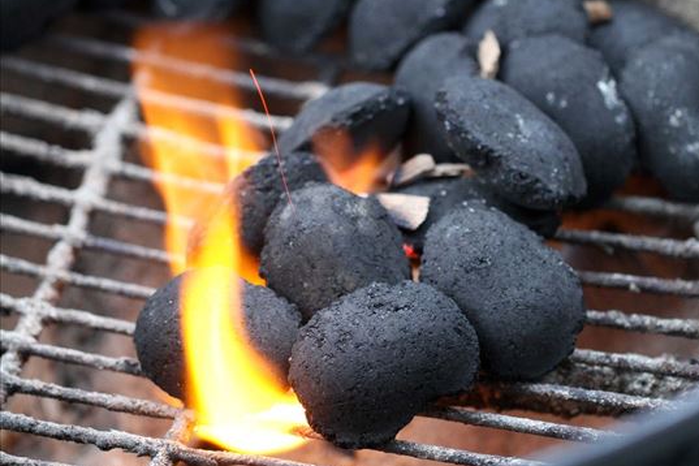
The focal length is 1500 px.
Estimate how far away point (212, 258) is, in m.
0.52
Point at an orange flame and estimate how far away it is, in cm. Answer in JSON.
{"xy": [211, 290], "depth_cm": 49.5}
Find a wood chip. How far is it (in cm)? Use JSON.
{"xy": [424, 171], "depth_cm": 55.3}
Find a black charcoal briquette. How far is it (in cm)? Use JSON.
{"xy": [380, 361], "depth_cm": 46.7}
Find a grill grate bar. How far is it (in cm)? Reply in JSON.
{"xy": [189, 68], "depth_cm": 63.0}
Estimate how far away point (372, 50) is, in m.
0.62
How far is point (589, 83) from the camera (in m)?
0.56
